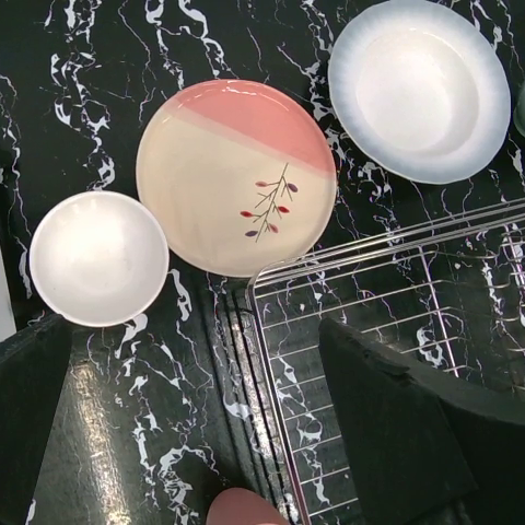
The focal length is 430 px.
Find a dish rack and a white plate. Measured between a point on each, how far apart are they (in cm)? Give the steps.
Dish rack: at (452, 290), depth ~ 47.0 cm
White plate: at (420, 88), depth ~ 48.0 cm
Offset across the image ~ 23.1 cm
Depth offset = 48.0 - 47.0 = 1.0 cm
Distance = sqrt(offset across the image**2 + depth offset**2) = sqrt(23.1**2 + 1.0**2) = 23.1 cm
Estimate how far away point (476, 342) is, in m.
0.466
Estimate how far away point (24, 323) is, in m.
0.395
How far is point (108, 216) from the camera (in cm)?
39.1
